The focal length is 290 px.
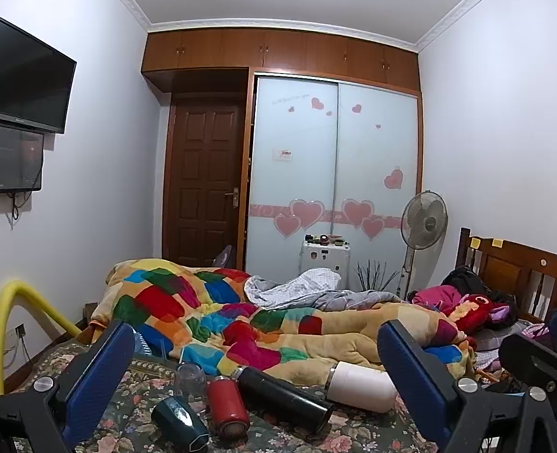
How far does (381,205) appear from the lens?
95.45 inches

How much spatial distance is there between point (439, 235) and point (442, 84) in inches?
48.83

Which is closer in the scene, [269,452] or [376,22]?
[269,452]

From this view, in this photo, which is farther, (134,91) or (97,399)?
(134,91)

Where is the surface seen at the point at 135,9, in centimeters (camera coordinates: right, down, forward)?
(-115.1, -186.5, 173.4)

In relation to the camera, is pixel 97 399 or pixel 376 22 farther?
pixel 376 22

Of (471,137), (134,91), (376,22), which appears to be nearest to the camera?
(471,137)

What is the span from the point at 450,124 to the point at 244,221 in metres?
1.86

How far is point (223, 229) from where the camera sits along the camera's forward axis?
3.02 metres

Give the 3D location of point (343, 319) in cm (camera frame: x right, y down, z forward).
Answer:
(23.1, 32.1, 96.1)

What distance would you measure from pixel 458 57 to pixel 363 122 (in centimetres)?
104.5

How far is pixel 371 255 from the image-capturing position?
8.044 ft

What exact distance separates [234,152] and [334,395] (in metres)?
2.74

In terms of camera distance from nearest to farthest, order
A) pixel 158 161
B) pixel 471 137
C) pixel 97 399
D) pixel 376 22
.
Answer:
pixel 97 399 → pixel 471 137 → pixel 376 22 → pixel 158 161

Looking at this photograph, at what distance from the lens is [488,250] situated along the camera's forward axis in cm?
136.5

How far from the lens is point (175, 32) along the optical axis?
7.151 feet

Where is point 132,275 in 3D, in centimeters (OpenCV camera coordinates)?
(-58.0, 19.1, 104.4)

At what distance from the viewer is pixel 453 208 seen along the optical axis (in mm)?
1878

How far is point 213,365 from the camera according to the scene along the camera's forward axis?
742mm

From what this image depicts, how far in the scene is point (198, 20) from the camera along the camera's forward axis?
2.13 m

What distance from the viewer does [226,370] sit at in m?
0.72

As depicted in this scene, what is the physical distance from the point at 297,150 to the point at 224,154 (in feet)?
3.02

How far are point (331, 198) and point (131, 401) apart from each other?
2177 mm
